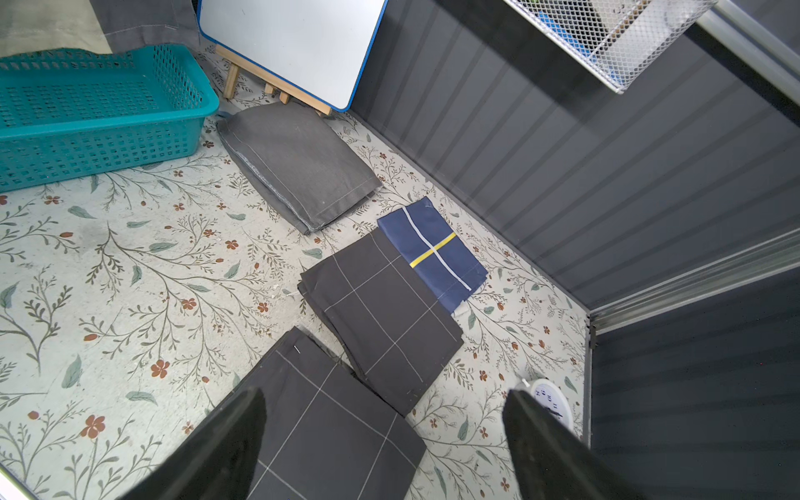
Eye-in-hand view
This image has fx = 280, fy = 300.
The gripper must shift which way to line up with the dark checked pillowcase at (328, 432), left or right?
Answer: left
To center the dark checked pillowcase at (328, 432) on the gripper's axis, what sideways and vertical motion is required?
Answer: 2.8 inches left, 9.7 inches down
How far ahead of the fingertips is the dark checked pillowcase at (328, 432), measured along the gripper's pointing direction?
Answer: 5.6 inches
